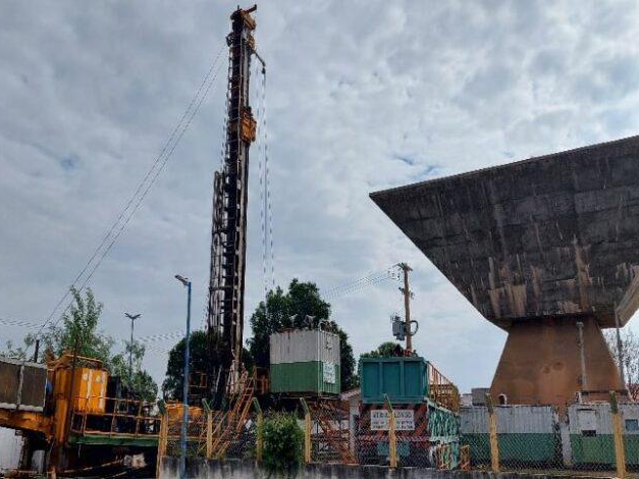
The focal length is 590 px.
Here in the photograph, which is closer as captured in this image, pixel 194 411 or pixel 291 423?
pixel 291 423

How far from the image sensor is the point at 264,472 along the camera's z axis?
17.3m

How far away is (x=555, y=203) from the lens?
88.1 ft

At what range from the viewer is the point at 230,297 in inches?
1529

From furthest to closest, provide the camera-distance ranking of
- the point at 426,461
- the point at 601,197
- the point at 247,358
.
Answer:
1. the point at 247,358
2. the point at 601,197
3. the point at 426,461

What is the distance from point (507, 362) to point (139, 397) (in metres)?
18.4

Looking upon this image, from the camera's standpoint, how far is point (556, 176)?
26.3 meters

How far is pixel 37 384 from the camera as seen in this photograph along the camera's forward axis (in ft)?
67.5

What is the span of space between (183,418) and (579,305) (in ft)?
63.3

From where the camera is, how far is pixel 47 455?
2190cm

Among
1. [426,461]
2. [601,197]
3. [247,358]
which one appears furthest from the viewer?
[247,358]

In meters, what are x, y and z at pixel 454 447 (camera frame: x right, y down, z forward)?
(4.94, 7.66, 21.85)

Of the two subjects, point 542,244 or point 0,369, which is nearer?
point 0,369

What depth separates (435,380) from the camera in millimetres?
22083

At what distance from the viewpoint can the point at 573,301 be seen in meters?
28.2

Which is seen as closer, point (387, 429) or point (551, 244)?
point (387, 429)

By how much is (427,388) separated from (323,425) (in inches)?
140

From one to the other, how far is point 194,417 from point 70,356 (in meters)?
5.74

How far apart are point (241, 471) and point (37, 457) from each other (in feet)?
36.0

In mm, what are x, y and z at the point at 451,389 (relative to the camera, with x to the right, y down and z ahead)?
(5479, 6219, 24580)

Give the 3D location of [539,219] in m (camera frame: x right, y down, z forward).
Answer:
(10.12, -0.91, 27.32)

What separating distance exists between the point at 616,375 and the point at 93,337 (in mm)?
33877

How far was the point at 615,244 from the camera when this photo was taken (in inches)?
1042
